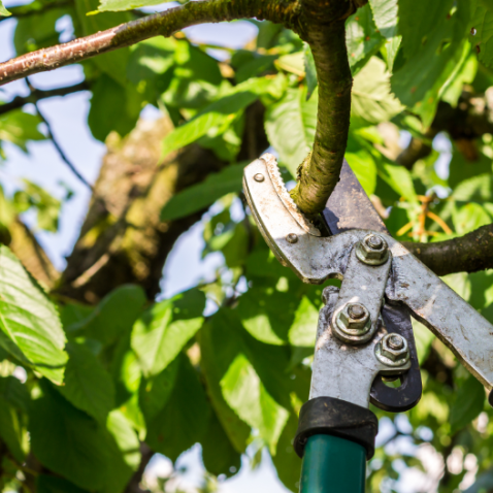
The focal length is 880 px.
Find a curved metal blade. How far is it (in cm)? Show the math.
Pixel: (393, 314)
Endpoints: (343, 161), (409, 408)
Apparent size = sqrt((409 - 343)^2 + (408 - 161)^2) = 256 px
Actual size ≈ 14.0 cm
Distance from the camera = focal length * actual size / apparent size = 880 * 14.0 / 256 = 48.1 cm
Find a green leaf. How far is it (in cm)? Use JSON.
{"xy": [11, 304], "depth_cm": 53.5}
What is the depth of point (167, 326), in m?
0.669
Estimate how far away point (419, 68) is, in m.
0.643
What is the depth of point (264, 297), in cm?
69.2
